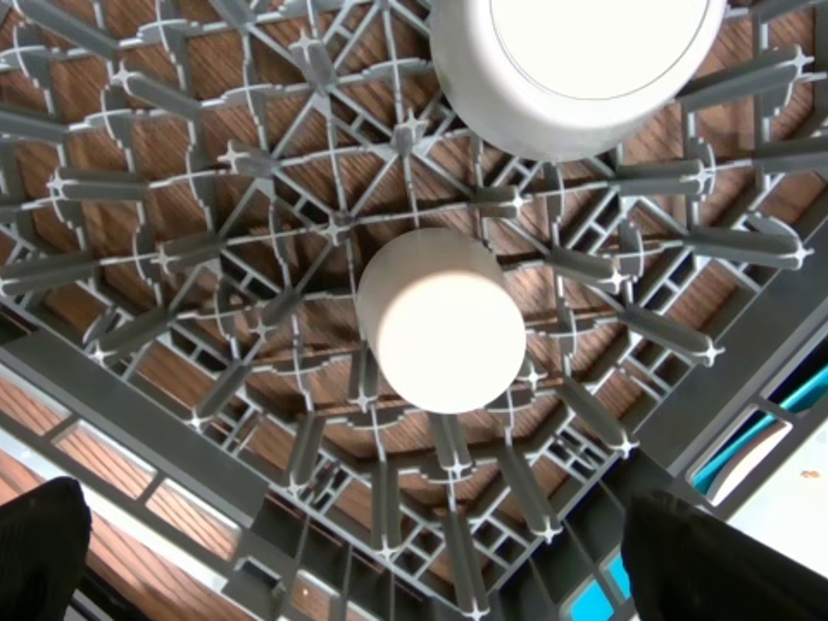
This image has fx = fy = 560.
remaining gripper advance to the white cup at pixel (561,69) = 16.3 centimetres
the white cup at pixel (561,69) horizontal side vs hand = Right
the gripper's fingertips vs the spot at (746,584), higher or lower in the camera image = Higher
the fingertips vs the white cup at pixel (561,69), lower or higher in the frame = Lower
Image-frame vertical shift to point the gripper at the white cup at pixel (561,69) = Up
